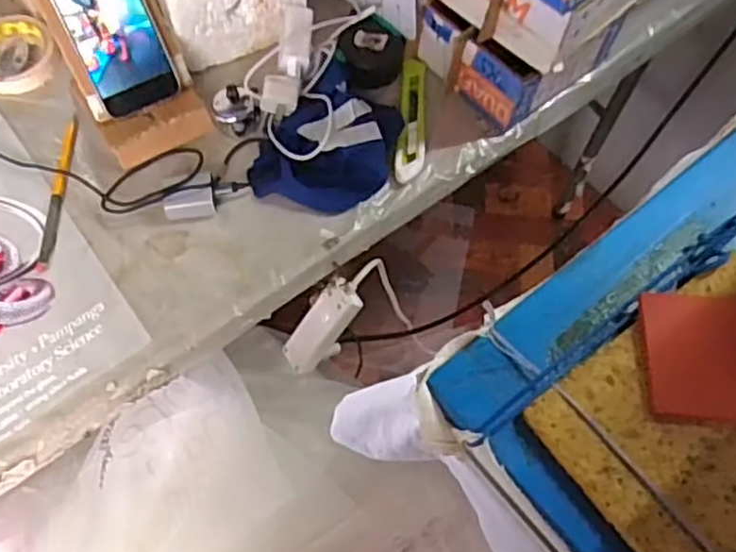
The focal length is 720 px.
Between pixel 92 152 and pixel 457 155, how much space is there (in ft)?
1.242

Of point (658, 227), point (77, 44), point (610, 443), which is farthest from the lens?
point (77, 44)

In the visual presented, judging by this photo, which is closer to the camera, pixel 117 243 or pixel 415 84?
pixel 117 243

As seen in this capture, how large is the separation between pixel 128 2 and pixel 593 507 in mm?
590

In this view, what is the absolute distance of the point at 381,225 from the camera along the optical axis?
28.45 inches

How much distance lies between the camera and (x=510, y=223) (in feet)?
5.342

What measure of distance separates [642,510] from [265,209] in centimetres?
44.1

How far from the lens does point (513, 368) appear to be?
44.4 cm

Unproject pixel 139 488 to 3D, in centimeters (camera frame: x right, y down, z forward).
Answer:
(-25.7, 23.8, 78.8)

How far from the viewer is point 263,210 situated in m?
0.705

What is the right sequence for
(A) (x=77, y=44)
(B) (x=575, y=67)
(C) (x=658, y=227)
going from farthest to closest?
(B) (x=575, y=67)
(A) (x=77, y=44)
(C) (x=658, y=227)

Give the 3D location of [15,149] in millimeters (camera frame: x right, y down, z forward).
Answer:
(-370, -133, 734)

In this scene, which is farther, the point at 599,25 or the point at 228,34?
the point at 228,34

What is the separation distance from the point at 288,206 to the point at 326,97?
114 millimetres

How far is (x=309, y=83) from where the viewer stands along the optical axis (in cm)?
76.1

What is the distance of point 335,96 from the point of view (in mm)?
715

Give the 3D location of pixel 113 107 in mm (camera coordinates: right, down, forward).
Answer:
(-252, -167, 699)

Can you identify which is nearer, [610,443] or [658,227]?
[610,443]

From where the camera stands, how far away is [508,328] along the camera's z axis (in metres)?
0.459

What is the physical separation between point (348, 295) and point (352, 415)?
225 millimetres

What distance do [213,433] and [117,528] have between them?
148 millimetres

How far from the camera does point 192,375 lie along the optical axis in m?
0.797

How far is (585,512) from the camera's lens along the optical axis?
408 millimetres
